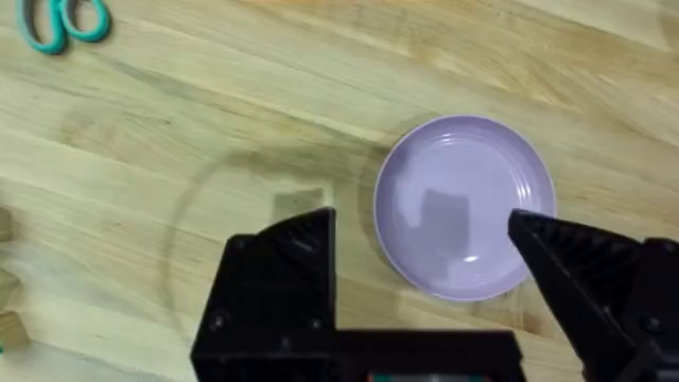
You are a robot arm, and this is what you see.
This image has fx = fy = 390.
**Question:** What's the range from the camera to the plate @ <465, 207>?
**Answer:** 38.6 centimeters.

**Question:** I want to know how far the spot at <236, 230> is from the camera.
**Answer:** 37.6 centimeters.

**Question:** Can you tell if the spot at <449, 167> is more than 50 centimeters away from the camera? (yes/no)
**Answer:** No.

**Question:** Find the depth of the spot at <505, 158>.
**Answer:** 38.7 centimeters.

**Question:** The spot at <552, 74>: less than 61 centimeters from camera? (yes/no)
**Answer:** Yes.

